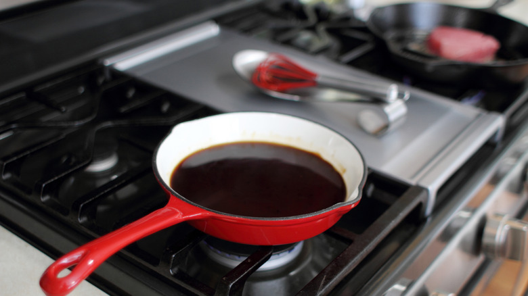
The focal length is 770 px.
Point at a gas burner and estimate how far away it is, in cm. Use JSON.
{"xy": [244, 251], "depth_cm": 73.2}
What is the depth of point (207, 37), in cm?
118.5
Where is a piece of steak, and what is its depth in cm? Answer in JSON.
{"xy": [462, 44], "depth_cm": 110.2}
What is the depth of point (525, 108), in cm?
105.8
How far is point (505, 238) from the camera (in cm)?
88.5
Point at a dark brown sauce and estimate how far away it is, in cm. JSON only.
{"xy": [258, 180], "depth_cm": 76.1}
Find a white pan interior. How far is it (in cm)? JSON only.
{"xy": [262, 132], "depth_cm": 81.1}
